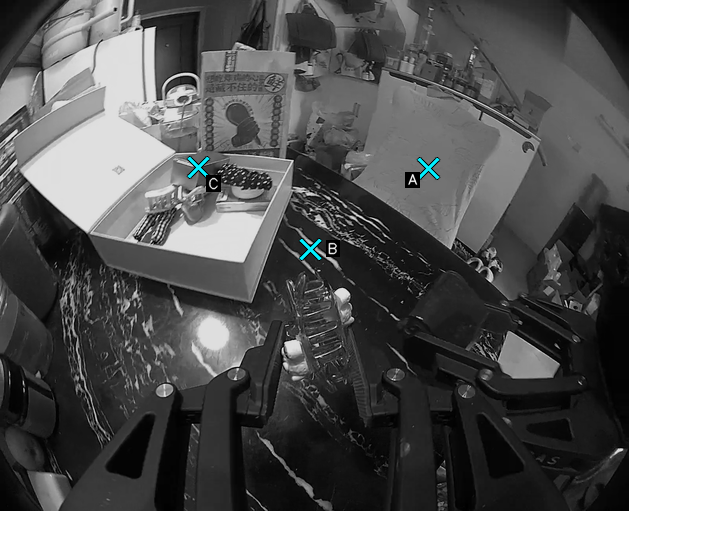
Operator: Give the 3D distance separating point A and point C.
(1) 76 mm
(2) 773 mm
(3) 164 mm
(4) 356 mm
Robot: (2)
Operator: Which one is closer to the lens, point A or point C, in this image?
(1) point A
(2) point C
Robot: (2)
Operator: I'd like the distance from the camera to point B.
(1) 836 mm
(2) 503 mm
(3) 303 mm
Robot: (3)
